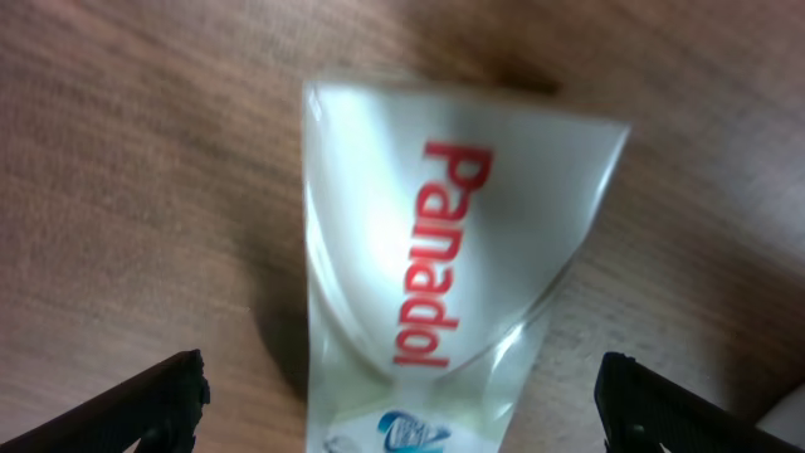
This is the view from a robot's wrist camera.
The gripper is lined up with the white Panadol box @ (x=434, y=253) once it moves 1 cm to the right and 4 cm up.
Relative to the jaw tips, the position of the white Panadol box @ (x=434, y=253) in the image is higher.
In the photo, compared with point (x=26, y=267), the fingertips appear lower.
